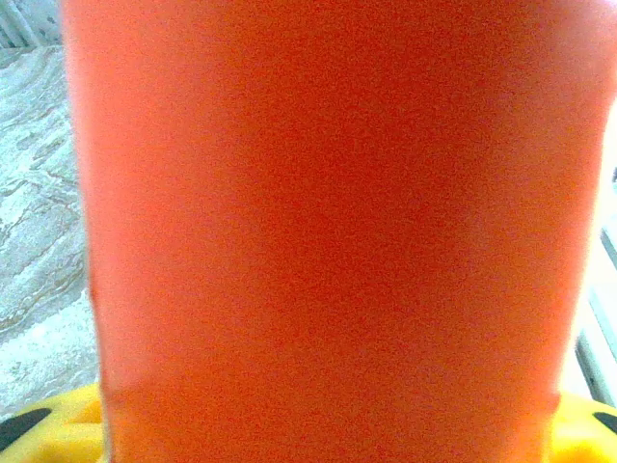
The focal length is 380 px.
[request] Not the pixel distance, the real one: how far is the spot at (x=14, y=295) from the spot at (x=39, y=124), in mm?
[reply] ~258 mm
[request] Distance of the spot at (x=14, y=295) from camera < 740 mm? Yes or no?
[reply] yes
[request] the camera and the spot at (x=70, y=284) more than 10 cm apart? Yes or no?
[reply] yes
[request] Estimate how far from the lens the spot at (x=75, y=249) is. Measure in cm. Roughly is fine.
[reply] I'd say 33 cm.
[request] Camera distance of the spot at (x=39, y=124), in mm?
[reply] Roughly 462 mm from the viewpoint.
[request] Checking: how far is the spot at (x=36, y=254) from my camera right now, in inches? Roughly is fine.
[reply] That's 13 in.
